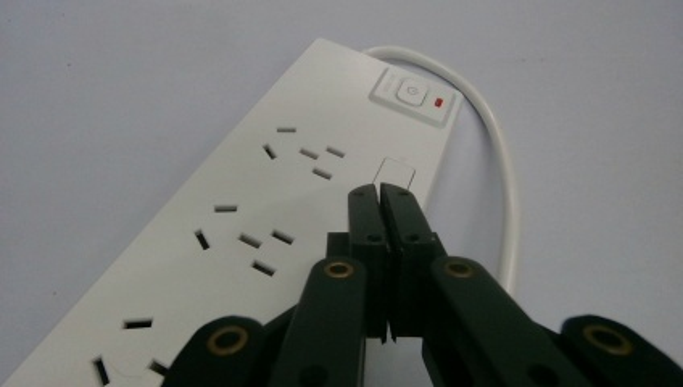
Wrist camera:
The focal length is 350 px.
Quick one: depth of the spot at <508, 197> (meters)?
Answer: 0.147
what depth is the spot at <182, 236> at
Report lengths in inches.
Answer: 4.6
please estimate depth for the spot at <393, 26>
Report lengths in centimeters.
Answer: 24.8
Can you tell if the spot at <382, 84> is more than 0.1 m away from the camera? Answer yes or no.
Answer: yes
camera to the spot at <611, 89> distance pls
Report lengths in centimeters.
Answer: 23.8
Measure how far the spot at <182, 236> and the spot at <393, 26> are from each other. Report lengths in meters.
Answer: 0.207
